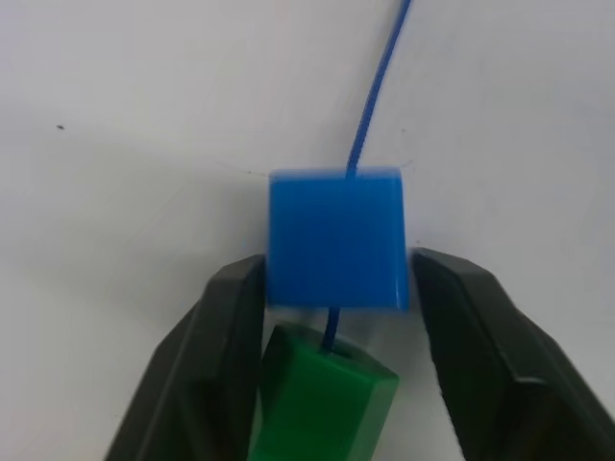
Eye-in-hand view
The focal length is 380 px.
### Need depth of the blue block located at (334, 238) from the camera. Tell me briefly.
Roughly 8.5 centimetres.

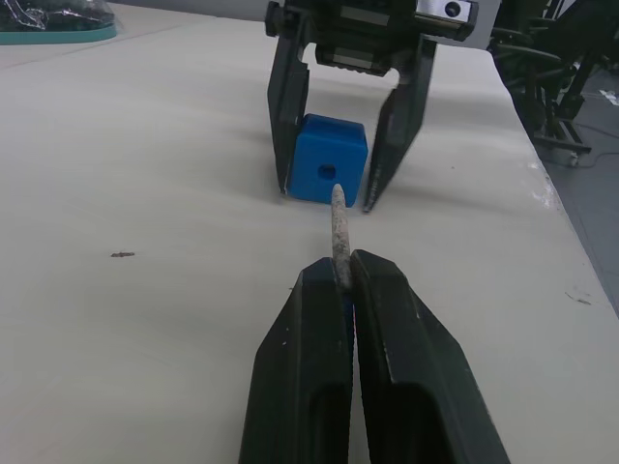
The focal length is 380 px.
### Need depth of the blue block located at (328, 171) from the camera. Tell me briefly.
Roughly 16.1 centimetres.

